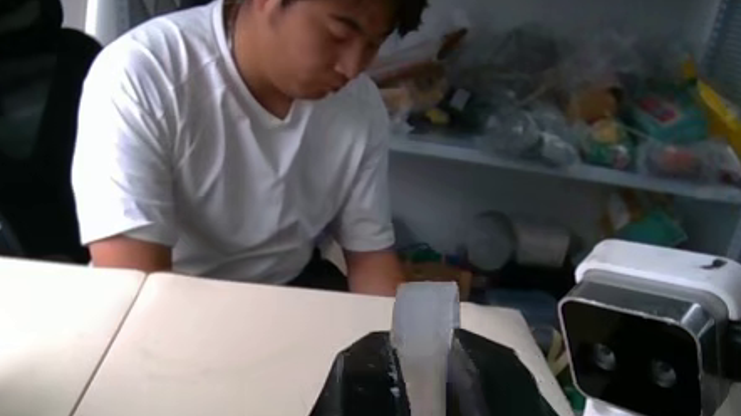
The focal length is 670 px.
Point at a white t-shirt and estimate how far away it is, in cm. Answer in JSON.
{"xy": [186, 166], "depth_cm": 85.6}
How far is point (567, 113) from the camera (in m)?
1.56
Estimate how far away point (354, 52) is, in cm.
79.6
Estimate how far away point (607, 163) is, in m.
1.54
